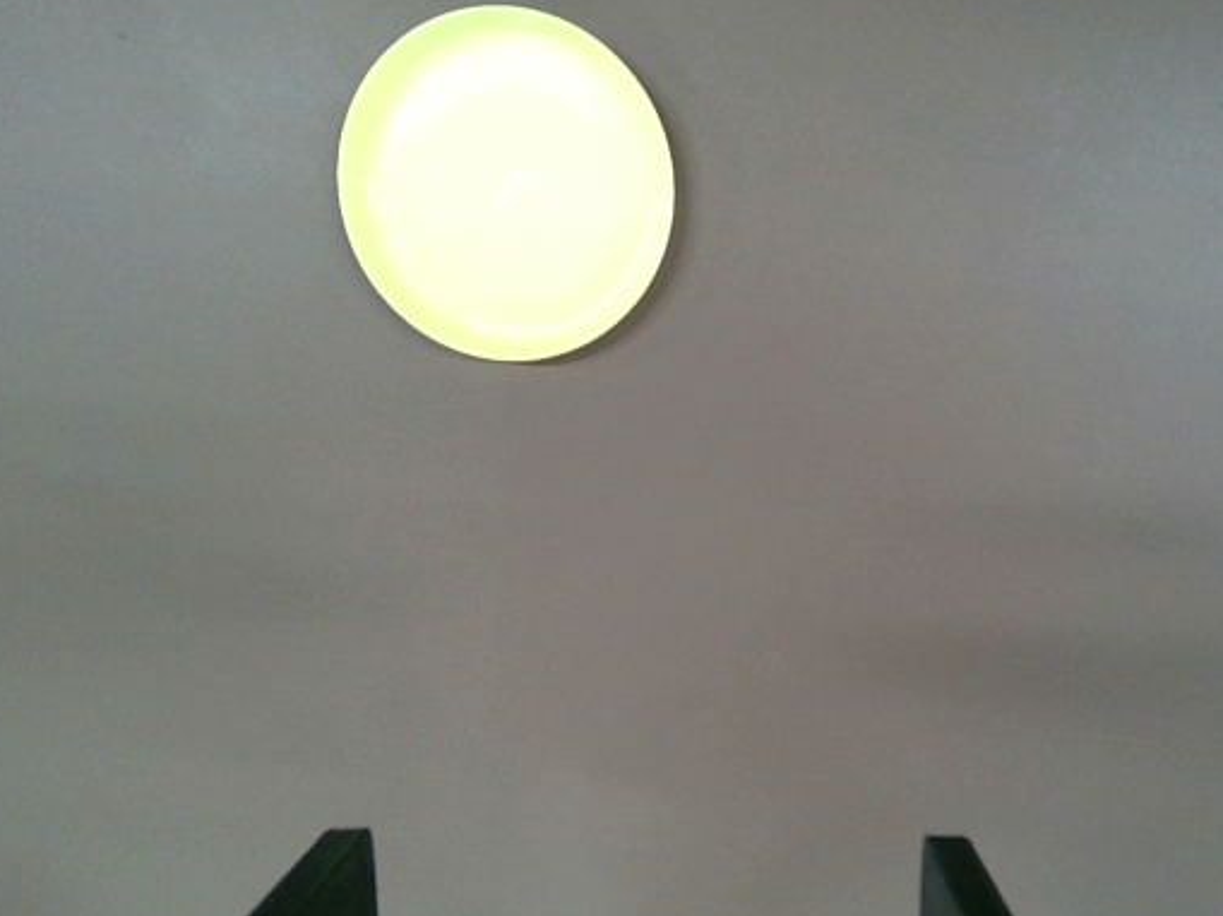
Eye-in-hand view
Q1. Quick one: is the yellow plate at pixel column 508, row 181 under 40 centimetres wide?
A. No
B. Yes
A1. B

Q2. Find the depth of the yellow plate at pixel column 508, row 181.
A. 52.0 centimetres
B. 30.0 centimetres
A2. A

